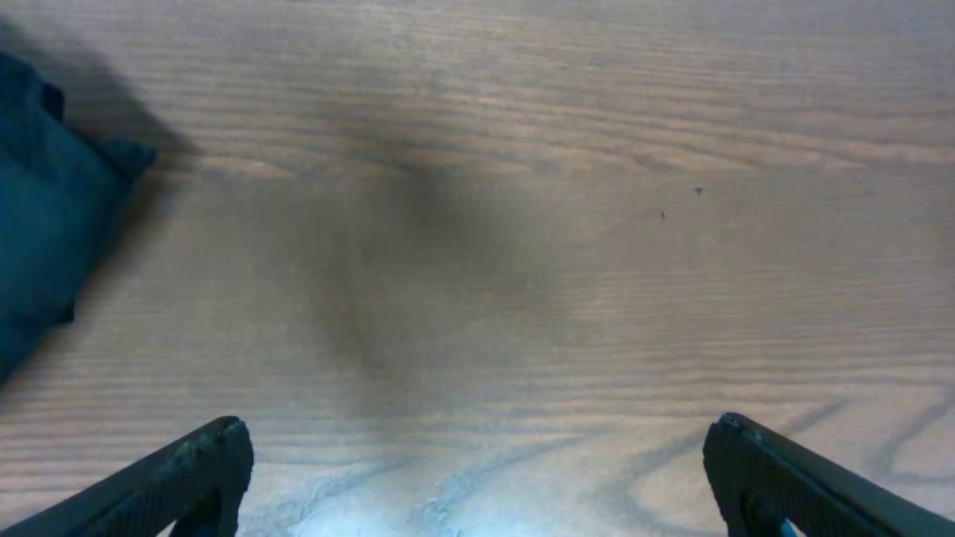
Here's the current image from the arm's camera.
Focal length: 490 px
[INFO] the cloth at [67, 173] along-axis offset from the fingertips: 0.136 metres
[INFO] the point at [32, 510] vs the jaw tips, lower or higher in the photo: lower
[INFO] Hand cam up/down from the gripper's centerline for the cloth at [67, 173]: up
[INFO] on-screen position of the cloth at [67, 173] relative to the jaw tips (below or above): above
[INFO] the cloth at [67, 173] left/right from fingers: left 0.181 metres
